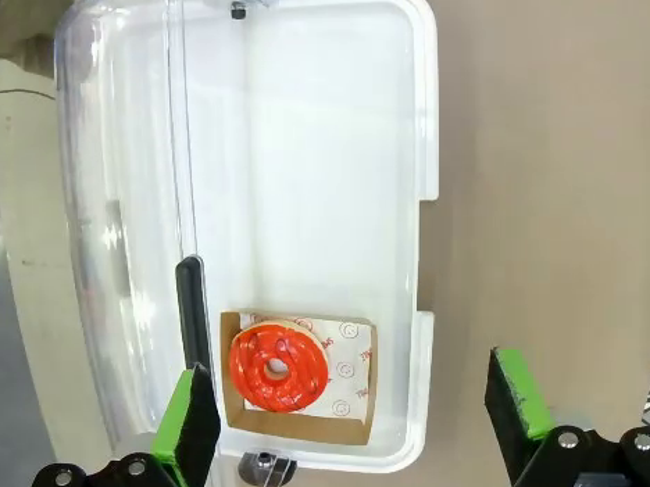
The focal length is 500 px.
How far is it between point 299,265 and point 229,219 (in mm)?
76

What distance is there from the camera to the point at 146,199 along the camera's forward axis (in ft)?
1.480

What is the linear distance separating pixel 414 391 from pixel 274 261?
0.176 m

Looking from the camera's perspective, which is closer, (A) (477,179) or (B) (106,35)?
(B) (106,35)

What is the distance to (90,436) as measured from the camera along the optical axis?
172.5 cm

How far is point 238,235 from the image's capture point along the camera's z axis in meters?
0.454

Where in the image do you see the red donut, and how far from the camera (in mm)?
(275,369), 460 mm

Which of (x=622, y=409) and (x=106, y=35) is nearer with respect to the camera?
(x=106, y=35)

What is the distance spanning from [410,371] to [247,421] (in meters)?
0.168

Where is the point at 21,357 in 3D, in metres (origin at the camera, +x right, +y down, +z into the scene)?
(-1.189, 0.462, 1.702)

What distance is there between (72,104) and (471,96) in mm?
307

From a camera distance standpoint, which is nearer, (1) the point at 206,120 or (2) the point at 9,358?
(1) the point at 206,120

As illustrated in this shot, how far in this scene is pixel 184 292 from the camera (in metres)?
0.262

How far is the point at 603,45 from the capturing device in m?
0.366

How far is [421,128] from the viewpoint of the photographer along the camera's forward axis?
386 mm

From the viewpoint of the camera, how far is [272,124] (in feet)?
1.386

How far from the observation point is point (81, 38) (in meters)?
0.271

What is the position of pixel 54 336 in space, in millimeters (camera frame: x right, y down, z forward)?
(-977, 348, 1631)
